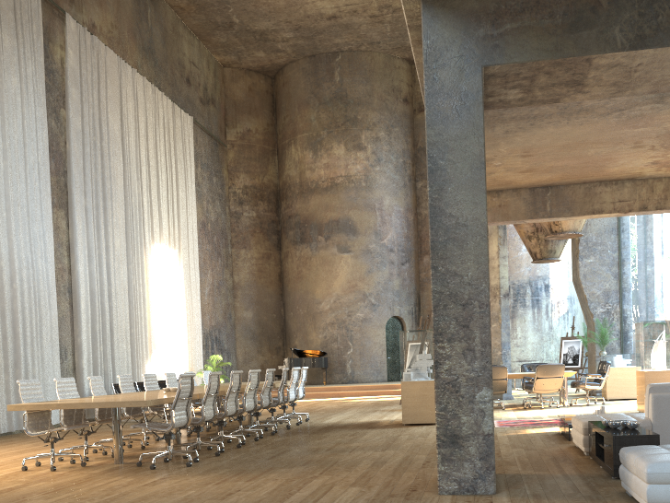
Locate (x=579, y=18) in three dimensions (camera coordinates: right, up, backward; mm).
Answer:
(1804, 1682, -6413)

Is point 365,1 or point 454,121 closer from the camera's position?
point 454,121

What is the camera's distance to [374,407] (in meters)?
18.4

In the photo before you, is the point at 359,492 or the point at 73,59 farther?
the point at 73,59

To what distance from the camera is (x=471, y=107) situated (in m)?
6.47

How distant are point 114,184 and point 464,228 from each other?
14.7 m

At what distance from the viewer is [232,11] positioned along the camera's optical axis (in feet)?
83.9

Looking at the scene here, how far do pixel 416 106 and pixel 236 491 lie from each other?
24.9 metres

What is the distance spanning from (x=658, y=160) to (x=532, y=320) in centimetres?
1486

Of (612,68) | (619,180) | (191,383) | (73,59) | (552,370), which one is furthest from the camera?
(73,59)

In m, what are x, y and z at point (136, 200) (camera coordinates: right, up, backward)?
(-4.97, 1.24, -20.75)

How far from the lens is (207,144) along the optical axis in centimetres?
2740

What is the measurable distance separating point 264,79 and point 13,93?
1579 cm

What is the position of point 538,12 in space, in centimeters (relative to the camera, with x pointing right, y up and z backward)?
(152, 174, -647)

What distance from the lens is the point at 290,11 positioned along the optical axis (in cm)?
2575

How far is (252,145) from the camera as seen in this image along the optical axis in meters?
30.0

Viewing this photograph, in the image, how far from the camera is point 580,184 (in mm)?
13803

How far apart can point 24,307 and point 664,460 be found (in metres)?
12.8

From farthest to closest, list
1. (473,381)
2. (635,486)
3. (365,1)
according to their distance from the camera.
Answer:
(365,1), (473,381), (635,486)

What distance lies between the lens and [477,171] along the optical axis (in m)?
6.40

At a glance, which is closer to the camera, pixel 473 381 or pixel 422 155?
pixel 473 381

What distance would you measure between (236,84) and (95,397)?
21.5 m

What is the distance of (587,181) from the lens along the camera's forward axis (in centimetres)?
1363
